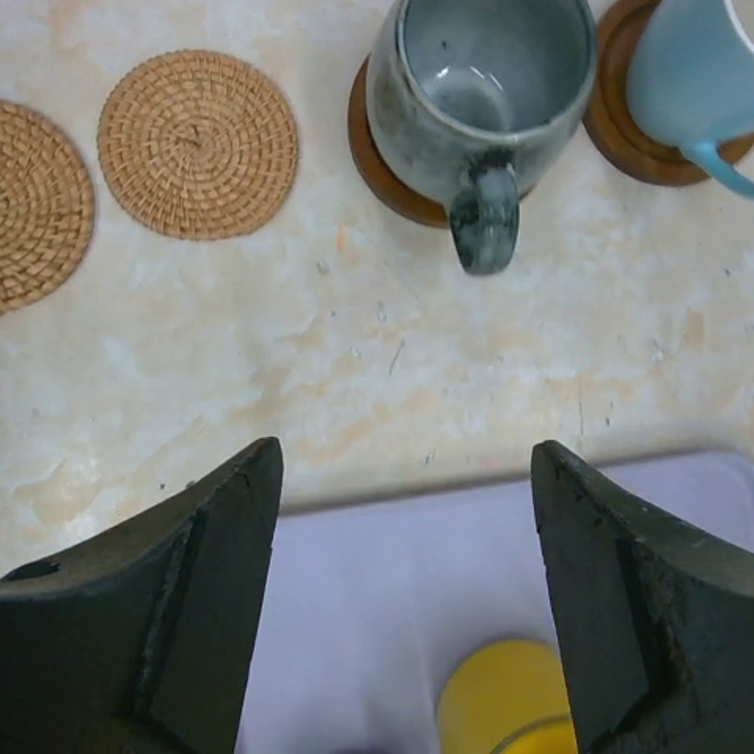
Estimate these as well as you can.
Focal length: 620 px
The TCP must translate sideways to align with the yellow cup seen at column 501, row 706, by 4.2 centimetres right.
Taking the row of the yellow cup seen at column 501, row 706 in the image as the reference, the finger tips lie above it.
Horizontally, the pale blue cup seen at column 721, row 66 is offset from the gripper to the right.
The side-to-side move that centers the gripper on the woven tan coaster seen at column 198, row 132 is 10.7 centimetres left.
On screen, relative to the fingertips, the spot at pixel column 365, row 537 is lower.
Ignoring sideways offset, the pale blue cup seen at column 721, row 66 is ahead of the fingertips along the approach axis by 17.5 centimetres.
